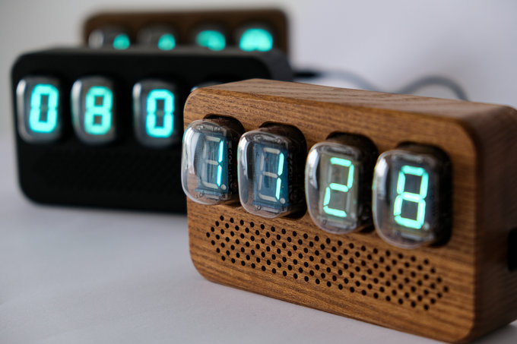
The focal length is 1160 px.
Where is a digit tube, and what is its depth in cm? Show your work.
Position in the image: (413, 196)
Opposite edges: (413, 144), (413, 247)
Apparent size = 247 - 144 = 103 px
Real size ≈ 3.1 cm
Distance = focal length * real size / apparent size = 1160 * 3.1 / 103 = 34.9 cm
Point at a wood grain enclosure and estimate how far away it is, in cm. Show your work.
Position in the image: (192, 22)
Opposite edges: (84, 22), (287, 23)
Apparent size = sqrt((287 - 84)^2 + (23 - 22)^2) = 203 px
Real size ≈ 13.1 cm
Distance = focal length * real size / apparent size = 1160 * 13.1 / 203 = 74.9 cm
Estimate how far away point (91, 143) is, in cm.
48.9
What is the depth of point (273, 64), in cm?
46.8
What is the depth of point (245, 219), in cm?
39.4
